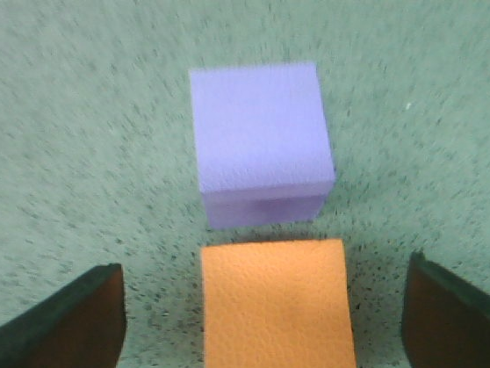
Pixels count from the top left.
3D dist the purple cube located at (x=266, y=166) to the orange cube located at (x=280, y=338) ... 7 cm.
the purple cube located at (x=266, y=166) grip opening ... 6 cm.
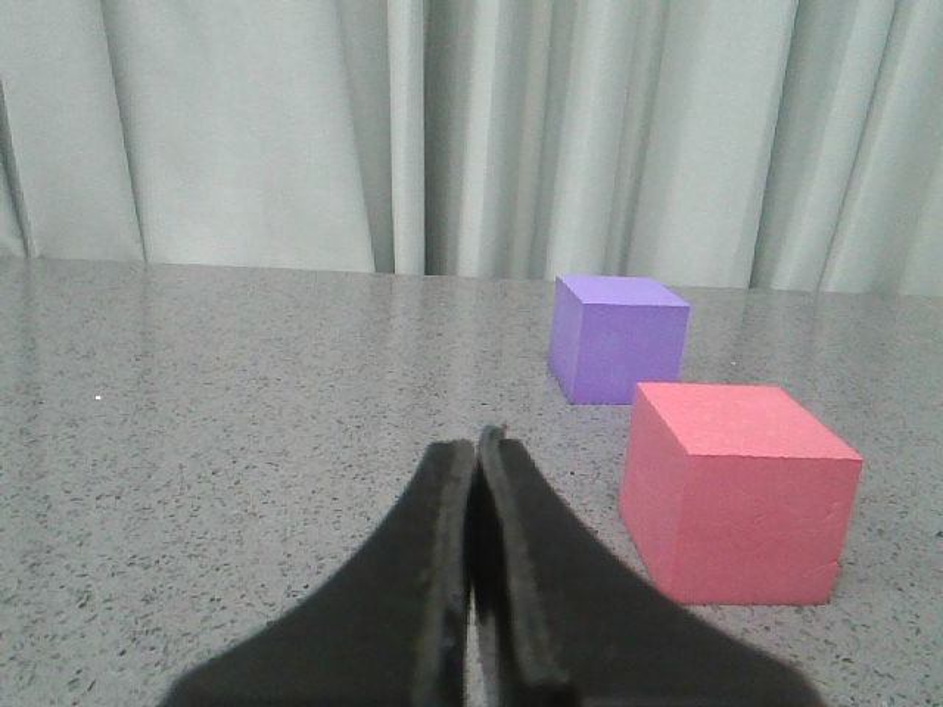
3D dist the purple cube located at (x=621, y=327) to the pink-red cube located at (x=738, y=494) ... 16 cm.
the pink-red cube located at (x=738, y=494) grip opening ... 8 cm.
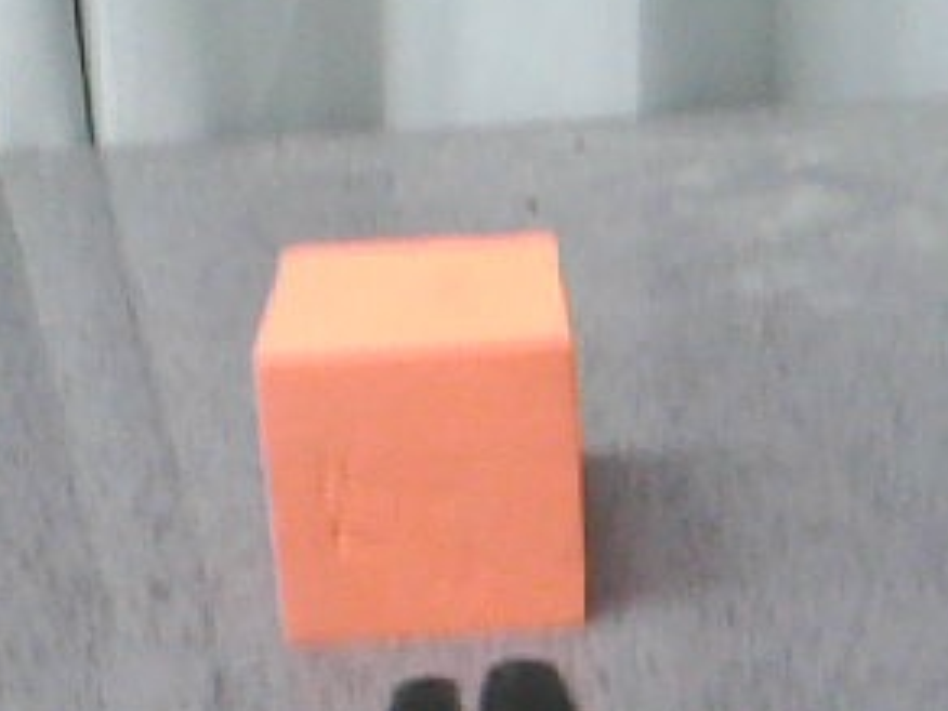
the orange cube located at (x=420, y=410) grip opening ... 6 cm.
